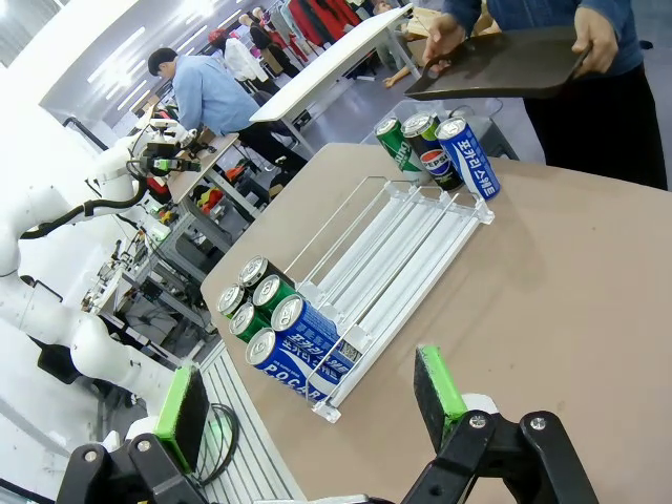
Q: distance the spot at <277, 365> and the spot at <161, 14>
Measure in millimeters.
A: About 4742 millimeters apart.
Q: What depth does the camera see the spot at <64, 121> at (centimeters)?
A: The camera is 334.4 centimeters from the spot at <64, 121>.
